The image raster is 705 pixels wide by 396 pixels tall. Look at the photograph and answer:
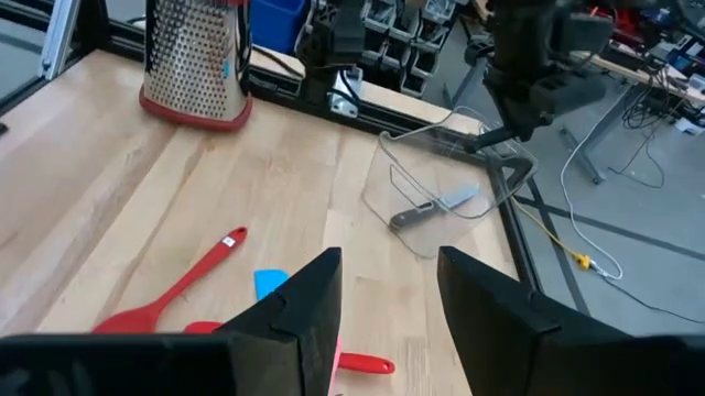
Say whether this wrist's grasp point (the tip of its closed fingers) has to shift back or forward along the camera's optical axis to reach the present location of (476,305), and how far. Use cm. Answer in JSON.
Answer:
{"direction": "back", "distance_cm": 3.1}

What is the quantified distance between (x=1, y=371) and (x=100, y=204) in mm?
443

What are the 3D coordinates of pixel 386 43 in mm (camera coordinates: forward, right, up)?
(2212, 196, 985)

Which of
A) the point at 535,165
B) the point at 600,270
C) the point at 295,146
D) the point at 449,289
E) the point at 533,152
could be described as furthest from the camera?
the point at 533,152

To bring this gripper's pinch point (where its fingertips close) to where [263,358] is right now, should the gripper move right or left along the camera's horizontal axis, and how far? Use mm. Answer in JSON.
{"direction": "left", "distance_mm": 21}

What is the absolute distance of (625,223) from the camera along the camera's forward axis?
2.514m

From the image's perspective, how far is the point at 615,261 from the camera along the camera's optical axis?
2.164 m

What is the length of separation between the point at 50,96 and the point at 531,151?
296.6cm

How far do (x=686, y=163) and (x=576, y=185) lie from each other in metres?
2.072

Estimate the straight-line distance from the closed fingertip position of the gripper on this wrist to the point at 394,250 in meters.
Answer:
0.389

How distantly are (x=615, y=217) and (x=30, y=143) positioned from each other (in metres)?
3.094

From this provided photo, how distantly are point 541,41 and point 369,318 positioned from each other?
0.339 metres

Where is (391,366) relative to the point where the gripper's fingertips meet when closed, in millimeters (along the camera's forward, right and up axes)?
(250, 27, -149)

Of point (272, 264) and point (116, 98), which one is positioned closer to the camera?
point (272, 264)

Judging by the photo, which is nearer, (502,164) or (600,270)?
(502,164)

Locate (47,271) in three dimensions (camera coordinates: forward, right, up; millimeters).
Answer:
(338, -294, -67)

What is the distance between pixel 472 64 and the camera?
439 mm

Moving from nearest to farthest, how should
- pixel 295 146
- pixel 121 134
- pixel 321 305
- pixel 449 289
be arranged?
pixel 321 305 < pixel 449 289 < pixel 121 134 < pixel 295 146

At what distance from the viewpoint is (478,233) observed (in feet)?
1.871

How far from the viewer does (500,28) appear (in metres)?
0.350

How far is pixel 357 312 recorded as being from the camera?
411 millimetres

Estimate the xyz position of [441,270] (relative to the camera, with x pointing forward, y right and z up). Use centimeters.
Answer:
(10.2, 2.5, -2.0)

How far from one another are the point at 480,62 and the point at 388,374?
37.4 cm

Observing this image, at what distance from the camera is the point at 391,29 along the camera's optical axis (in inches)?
83.91

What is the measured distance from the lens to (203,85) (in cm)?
48.8

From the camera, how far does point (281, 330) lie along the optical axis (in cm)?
5.8
